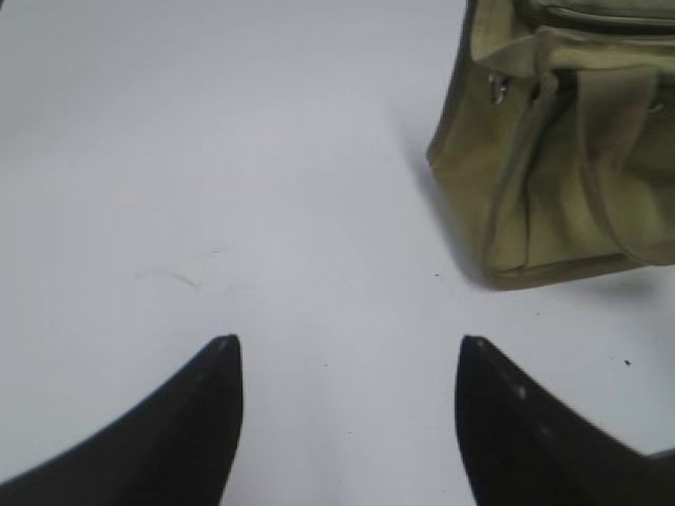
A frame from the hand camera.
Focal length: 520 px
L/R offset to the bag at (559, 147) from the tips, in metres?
0.141 metres to the right, approximately.
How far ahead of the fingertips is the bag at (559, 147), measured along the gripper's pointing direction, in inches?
9.6 inches along the approach axis.
